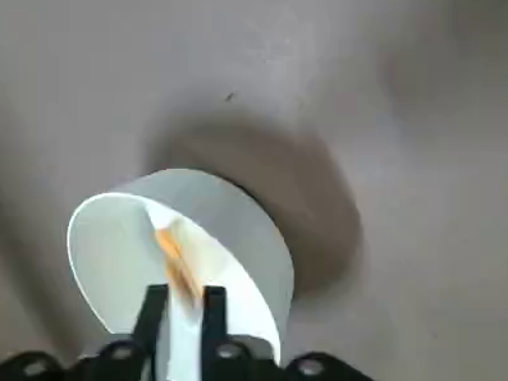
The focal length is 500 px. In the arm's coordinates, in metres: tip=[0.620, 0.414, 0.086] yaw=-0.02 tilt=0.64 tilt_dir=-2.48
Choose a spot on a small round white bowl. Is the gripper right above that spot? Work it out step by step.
Small round white bowl: at (243, 224)
Where the gripper would land: (290, 180)
Offset right in the picture ~ -0.010 m
Offset up in the picture ~ -0.012 m
Picture right, in the arm's axes = (cos(yaw), sin(yaw)) = (cos(-0.02), sin(-0.02)) = (1.000, -0.020)
Picture up, in the arm's axes = (-sin(yaw), cos(yaw)) = (0.020, 1.000)
Move = offset right * picture right + offset up * picture up = -0.010 * (1.000, -0.020) + (-0.012) * (0.020, 1.000) = (-0.010, -0.012) m
New position = tip + move = (0.620, 0.414) + (-0.010, -0.012) = (0.610, 0.402) m
Length of the move = sqrt((-0.010)**2 + (-0.012)**2) = 0.016 m
Lined up (within 0.02 m)? 0.016 < 0.02, so yes
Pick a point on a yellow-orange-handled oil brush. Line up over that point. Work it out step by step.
Yellow-orange-handled oil brush: at (175, 260)
Where the gripper would land: (290, 180)
Offset right in the picture ~ -0.052 m
Offset up in the picture ~ -0.057 m
Picture right, in the arm's axes = (cos(yaw), sin(yaw)) = (cos(-0.02), sin(-0.02)) = (1.000, -0.020)
Picture up, in the arm's axes = (-sin(yaw), cos(yaw)) = (0.020, 1.000)
Move = offset right * picture right + offset up * picture up = -0.052 * (1.000, -0.020) + (-0.057) * (0.020, 1.000) = (-0.053, -0.056) m
New position = tip + move = (0.620, 0.414) + (-0.053, -0.056) = (0.567, 0.358) m
Length of the move = sqrt((-0.053)**2 + (-0.056)**2) = 0.077 m
Lined up to begin with (within 0.02 m)? 0.077 >= 0.02, so no
